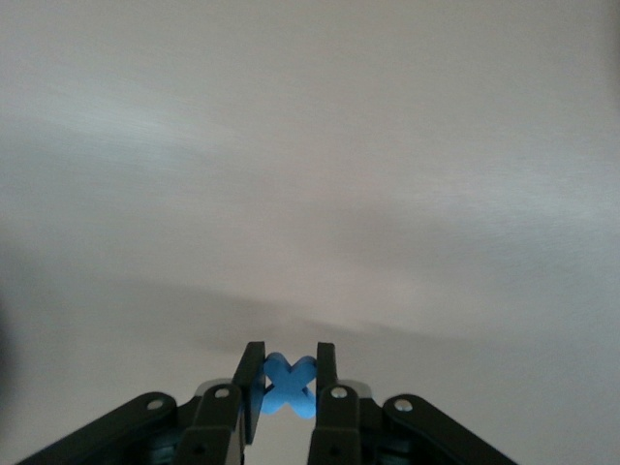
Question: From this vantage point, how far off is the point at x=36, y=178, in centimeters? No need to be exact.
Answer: I'd estimate 20cm.

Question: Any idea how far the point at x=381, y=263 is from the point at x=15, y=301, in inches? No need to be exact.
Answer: That's roughly 8in.

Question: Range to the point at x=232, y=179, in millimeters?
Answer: Somewhere near 195mm.

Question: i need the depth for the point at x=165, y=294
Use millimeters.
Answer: That's 203mm.

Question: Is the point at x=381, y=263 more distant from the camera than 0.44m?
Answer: no

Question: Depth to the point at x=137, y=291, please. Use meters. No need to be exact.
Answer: Close to 0.20m.

